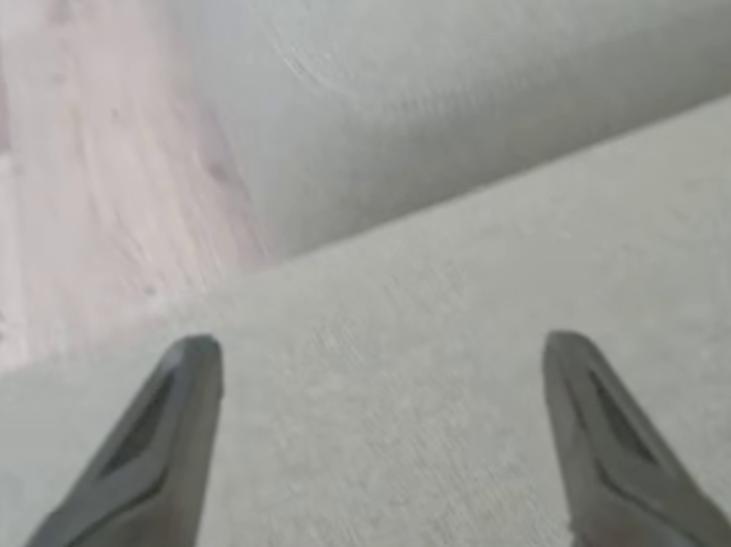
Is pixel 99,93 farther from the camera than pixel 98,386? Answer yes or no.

yes

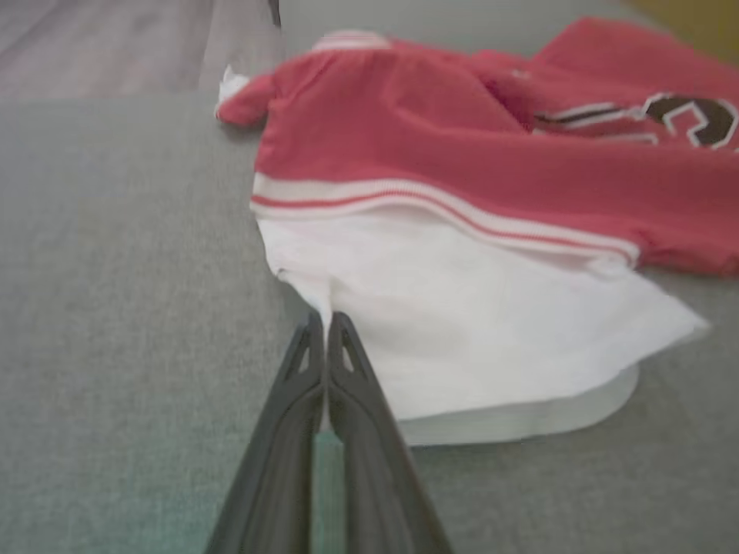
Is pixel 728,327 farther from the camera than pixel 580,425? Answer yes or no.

yes

